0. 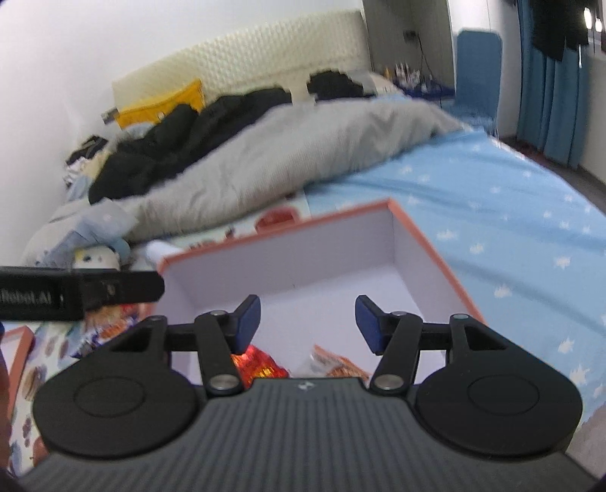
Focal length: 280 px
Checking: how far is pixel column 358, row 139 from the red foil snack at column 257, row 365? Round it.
Just about 53 cm.
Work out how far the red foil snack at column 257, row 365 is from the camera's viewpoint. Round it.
Approximately 31 cm.
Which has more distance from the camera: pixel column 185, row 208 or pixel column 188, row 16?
Pixel column 188, row 16 is further.
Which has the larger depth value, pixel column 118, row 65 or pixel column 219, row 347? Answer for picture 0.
Pixel column 118, row 65 is the farther one.
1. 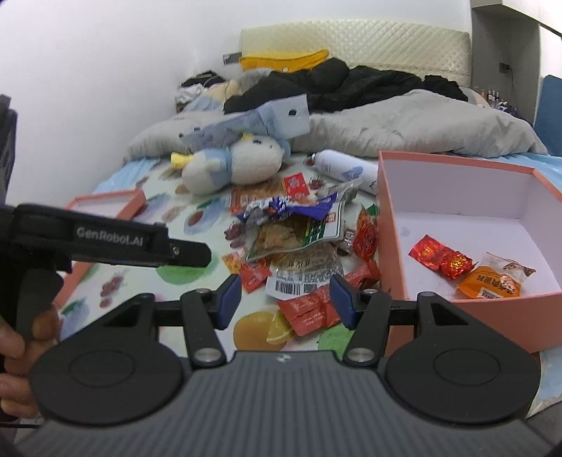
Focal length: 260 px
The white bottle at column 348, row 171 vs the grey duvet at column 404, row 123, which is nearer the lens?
That's the white bottle.
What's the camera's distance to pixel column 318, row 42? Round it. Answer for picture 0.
The camera is 153 cm from pixel column 318, row 42.
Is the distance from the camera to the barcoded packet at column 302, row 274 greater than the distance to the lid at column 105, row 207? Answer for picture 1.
no
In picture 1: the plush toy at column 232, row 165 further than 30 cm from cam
yes
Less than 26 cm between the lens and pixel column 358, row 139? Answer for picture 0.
no
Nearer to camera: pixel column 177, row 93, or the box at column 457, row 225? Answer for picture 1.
The box at column 457, row 225.
